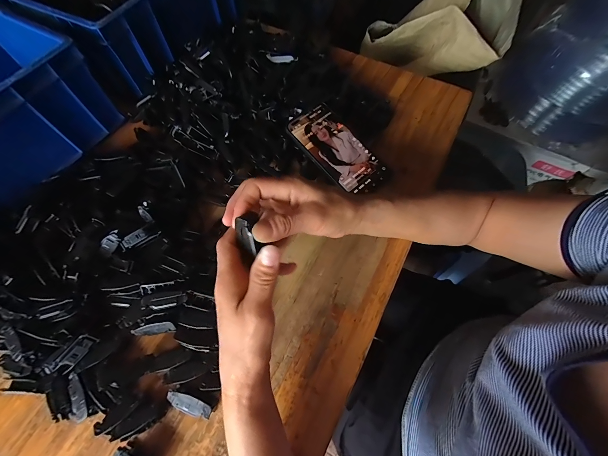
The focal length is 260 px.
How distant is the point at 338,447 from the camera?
42.0cm

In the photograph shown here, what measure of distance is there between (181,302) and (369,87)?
1.462 ft

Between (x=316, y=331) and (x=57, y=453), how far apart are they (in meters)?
0.280

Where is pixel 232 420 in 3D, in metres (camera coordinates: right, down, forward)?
(-0.054, 0.147, 0.197)

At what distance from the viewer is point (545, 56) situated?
616mm

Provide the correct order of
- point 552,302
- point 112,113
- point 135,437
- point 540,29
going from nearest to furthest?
point 552,302
point 135,437
point 112,113
point 540,29

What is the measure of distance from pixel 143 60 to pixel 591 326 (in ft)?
1.990

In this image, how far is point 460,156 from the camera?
589 millimetres

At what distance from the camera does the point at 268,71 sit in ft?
1.338

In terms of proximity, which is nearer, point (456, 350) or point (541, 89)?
point (456, 350)

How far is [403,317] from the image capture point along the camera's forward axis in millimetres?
458

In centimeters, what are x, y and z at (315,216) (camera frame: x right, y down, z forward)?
(1.0, -1.0, 22.8)

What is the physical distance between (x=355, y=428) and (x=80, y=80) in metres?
0.637

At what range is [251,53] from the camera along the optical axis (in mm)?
408

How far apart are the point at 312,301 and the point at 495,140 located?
78.0 cm

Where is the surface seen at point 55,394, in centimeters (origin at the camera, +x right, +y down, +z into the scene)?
(-25.3, 16.9, 26.2)

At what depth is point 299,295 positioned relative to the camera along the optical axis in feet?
1.045

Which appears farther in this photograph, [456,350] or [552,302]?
[456,350]

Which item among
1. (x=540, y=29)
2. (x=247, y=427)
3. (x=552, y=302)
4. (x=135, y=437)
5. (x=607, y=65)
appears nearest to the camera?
(x=247, y=427)

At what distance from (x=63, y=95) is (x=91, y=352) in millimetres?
335

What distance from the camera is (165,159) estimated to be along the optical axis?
38.6cm

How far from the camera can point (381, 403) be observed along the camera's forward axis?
0.380m
